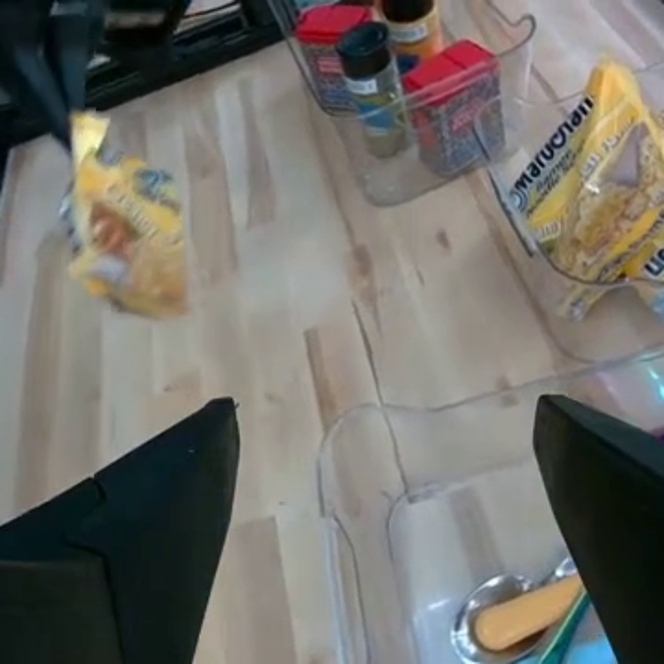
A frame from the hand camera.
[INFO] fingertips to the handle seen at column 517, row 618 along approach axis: 14.3cm
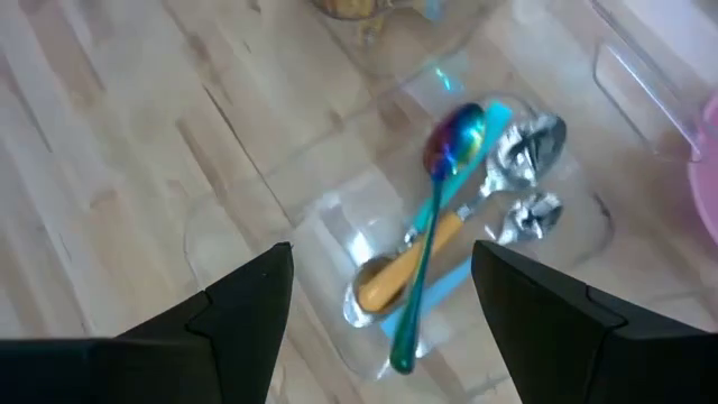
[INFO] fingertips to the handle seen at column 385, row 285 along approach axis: 13.3cm
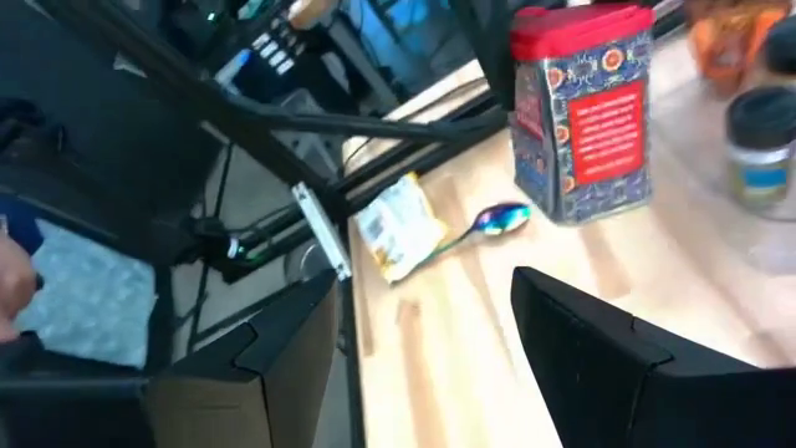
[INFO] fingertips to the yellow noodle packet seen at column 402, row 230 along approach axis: 39.5cm
